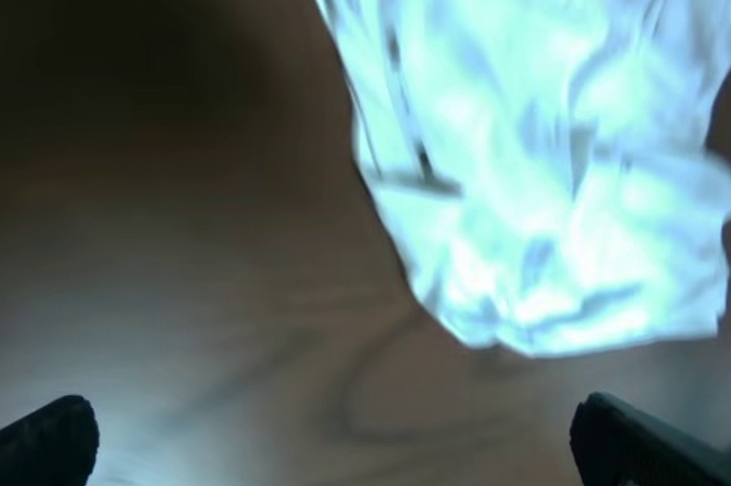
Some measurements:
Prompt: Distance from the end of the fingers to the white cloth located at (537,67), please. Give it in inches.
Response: Around 10.5 inches, I'd say.

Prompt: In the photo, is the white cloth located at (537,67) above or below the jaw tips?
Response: In the photo, the white cloth located at (537,67) is above the jaw tips.

